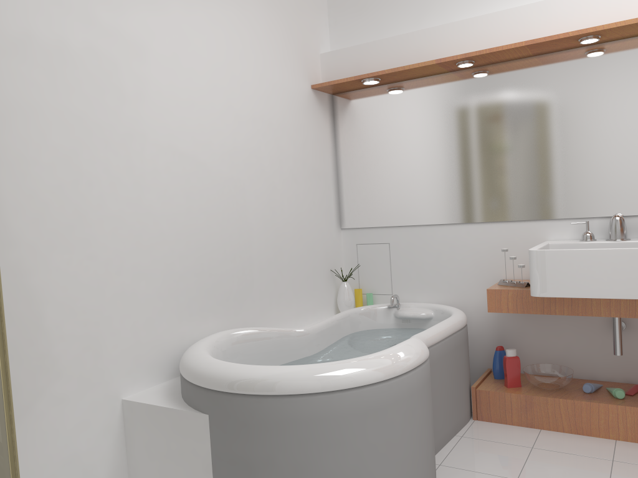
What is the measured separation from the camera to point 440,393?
8.63 ft

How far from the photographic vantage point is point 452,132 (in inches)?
128

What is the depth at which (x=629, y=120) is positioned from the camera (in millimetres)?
2776

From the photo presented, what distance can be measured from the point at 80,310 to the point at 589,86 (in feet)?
8.65

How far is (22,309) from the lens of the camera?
1.83m

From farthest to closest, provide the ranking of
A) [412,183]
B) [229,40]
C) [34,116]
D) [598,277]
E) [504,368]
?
[412,183] → [504,368] → [229,40] → [598,277] → [34,116]

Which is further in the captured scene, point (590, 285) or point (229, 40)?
point (229, 40)

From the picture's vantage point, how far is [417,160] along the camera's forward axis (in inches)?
133

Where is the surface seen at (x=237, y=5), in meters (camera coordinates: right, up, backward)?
(-0.42, 1.20, -2.83)

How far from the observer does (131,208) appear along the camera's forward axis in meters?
2.22

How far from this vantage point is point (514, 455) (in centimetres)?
252

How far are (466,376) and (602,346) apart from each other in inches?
29.0

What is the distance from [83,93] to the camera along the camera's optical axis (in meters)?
2.05

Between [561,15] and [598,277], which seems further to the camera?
[561,15]

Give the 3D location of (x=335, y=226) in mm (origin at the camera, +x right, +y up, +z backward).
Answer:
(108, 84, -3622)

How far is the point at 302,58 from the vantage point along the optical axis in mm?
3340

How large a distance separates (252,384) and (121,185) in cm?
96

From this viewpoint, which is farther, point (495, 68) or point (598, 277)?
point (495, 68)

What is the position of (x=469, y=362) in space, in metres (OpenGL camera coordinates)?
(0.82, -0.67, -3.00)

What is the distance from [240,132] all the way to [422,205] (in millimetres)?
1223

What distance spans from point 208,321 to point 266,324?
0.45 m

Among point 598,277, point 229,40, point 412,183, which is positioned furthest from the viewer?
point 412,183

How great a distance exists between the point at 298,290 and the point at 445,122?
1.31 m
